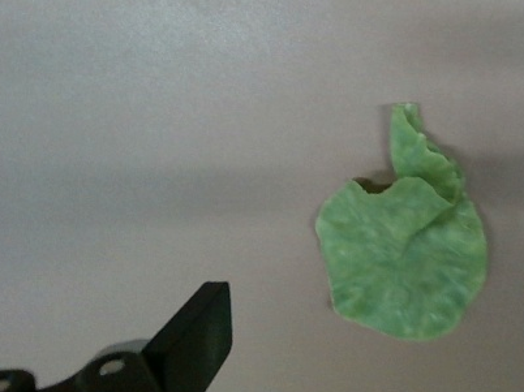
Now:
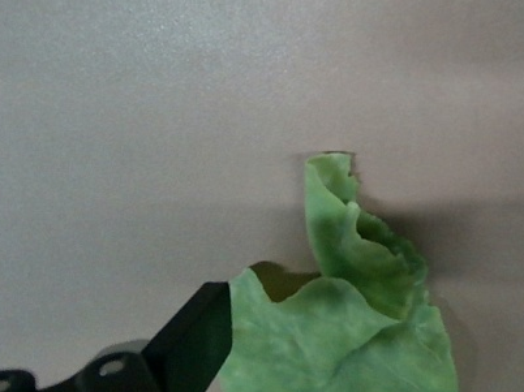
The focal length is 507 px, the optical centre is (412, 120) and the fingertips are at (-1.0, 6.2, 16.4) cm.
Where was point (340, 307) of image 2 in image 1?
[416, 196]
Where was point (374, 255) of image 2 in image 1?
[437, 163]
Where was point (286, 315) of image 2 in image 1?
[376, 208]
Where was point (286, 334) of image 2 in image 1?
[374, 223]
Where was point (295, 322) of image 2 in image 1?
[384, 211]
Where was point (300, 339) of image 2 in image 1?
[387, 222]
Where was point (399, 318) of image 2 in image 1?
[452, 203]
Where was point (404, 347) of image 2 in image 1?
[452, 227]
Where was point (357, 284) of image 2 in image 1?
[425, 183]
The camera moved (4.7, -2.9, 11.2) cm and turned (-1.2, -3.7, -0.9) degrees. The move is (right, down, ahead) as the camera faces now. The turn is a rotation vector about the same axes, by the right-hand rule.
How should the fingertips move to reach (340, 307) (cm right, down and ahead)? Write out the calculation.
In image 1: (416, 196)
Lens distortion: small
With the camera's turn undone = (416, 196) rotated by (1.2, 3.7, 0.9) degrees = (448, 186)
Parallax in y = 186 − 307 = -121 px
Pixels from centre = 186 − 120 = 66 px
Depth = (focal length × move down − pixels from centre × move ahead) ÷ parallax = (507 × (-2.9) − 66 × 11.2) ÷ (-121) = (-1470.3 − 739.2) ÷ (-121) = -2209.5 ÷ (-121) = 18.3 cm
Right of the camera = (x − centre x) × depth ÷ focal length = (340 − 412) × 18.3 ÷ 507 = -2.6 cm
Down from the camera = (y − centre y) × depth ÷ focal length = (307 − 120) × 18.3 ÷ 507 = 6.7 cm
Offset = (right, down, depth) − fingertips = (-2.6, 6.7, 18.3) − (-1.0, 6.2, 16.4) = (-1.6, 0.5, 1.9) cm
Between the fingers? no
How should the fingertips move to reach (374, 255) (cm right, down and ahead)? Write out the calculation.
In image 1: (437, 163)
Lens distortion: small
With the camera's turn undone = (437, 163) rotated by (1.2, 3.7, 0.9) degrees = (469, 153)
Parallax in y = 153 − 255 = -102 px
Pixels from centre = 153 − 120 = 33 px
Depth = (focal length × move down − pixels from centre × move ahead) ÷ parallax = (507 × (-2.9) − 33 × 11.2) ÷ (-102) = (-1470.3 − 369.6) ÷ (-102) = -1839.9 ÷ (-102) = 18.0 cm
Right of the camera = (x − centre x) × depth ÷ focal length = (374 − 412) × 18.0 ÷ 507 = -1.3 cm
Down from the camera = (y − centre y) × depth ÷ focal length = (255 − 120) × 18.0 ÷ 507 = 4.8 cm
Offset = (right, down, depth) − fingertips = (-1.3, 4.8, 18.0) − (-1.0, 6.2, 16.4) = (-0.3, -1.4, 1.6) cm
Between the fingers? no
